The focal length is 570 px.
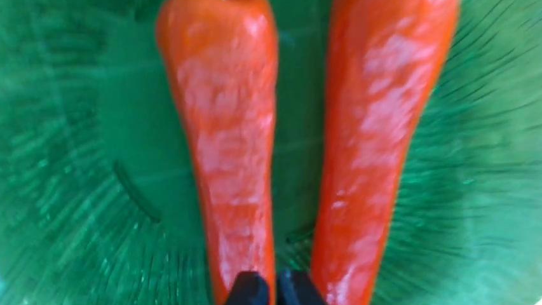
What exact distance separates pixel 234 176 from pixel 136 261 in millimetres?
61

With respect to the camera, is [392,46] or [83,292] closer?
[392,46]

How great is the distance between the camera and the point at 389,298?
0.757 ft

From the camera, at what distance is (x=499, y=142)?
22.0 centimetres

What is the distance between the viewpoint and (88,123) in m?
0.20

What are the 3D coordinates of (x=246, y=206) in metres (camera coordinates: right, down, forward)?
(-0.008, 0.018, 0.190)

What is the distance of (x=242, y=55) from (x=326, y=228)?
7.2 cm

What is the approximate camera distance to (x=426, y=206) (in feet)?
0.74

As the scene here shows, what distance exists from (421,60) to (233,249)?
0.09 m

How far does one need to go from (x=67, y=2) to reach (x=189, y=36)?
53 mm

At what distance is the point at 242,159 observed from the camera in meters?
0.18

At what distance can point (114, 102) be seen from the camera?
0.20 m

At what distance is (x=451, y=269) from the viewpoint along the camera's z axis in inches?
8.95

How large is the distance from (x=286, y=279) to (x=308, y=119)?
115mm

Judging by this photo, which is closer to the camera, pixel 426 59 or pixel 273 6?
pixel 426 59

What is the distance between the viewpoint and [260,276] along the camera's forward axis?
4.39 inches

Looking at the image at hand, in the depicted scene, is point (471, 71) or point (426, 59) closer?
point (426, 59)

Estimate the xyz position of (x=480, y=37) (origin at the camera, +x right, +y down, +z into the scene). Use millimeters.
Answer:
(76, -42, 213)

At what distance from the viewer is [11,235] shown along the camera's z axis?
20.2 centimetres

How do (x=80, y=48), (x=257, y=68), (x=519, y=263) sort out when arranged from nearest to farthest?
1. (x=257, y=68)
2. (x=80, y=48)
3. (x=519, y=263)

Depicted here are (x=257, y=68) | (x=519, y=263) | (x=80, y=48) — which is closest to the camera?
(x=257, y=68)

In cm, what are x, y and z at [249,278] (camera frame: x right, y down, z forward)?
(-0.4, 2.4, 10.9)

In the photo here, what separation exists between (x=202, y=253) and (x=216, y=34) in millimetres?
91
